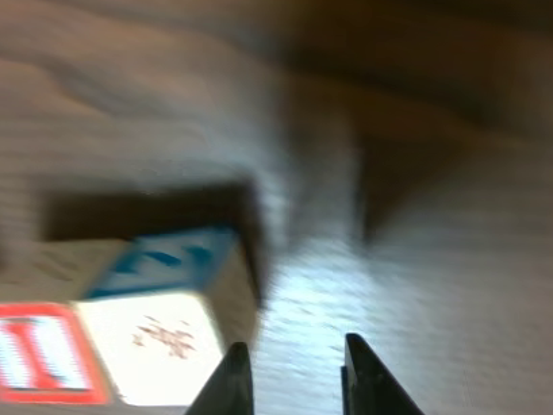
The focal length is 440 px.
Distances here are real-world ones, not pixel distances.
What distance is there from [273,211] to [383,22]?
0.161ft

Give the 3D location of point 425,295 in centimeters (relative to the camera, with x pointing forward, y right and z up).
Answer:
(11.2, 3.8, -2.3)

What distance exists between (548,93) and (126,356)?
0.348 ft

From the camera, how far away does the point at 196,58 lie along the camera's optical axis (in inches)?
3.86

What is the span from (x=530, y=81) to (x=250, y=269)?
0.256ft

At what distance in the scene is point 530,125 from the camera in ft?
0.30

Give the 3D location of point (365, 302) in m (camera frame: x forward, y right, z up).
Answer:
(0.116, 0.024, -0.025)

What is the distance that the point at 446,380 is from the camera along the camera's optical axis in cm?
12.2

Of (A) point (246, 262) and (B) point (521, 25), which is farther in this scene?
(A) point (246, 262)

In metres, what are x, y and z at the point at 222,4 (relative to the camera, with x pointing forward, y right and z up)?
(0.093, -0.011, 0.043)

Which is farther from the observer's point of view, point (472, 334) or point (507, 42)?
point (472, 334)

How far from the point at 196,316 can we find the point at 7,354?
0.05 m

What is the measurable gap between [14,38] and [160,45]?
0.04 m

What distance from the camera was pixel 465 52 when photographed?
89 mm

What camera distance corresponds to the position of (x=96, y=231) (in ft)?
0.40

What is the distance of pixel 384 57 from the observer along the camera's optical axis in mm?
92

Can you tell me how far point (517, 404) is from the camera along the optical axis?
121 mm

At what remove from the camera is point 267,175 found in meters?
0.11

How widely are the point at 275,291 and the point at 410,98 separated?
60 millimetres

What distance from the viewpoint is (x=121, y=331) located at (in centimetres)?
9.5

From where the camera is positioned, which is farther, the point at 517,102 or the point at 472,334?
the point at 472,334
